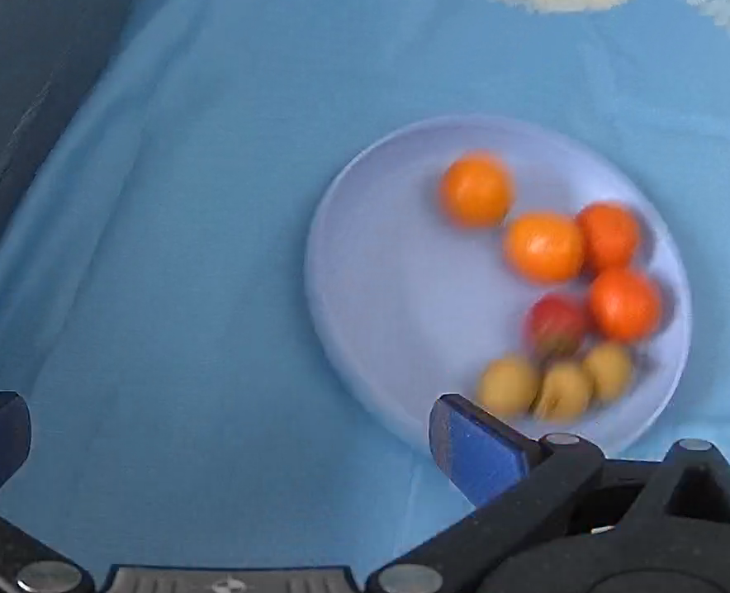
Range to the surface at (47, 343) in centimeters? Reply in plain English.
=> The distance between the lens and the surface at (47, 343) is 26.4 centimetres.
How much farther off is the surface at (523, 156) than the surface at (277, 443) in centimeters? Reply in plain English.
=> The distance from the camera to the surface at (523, 156) exceeds that to the surface at (277, 443) by 7.9 centimetres.
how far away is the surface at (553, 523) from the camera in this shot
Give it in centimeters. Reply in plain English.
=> The surface at (553, 523) appears at a camera distance of 7.8 centimetres.
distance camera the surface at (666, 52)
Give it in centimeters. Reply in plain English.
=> The distance between the lens and the surface at (666, 52) is 42.6 centimetres.
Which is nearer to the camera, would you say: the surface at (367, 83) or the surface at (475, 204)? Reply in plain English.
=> Out of the surface at (367, 83) and the surface at (475, 204), closest to the camera is the surface at (475, 204).
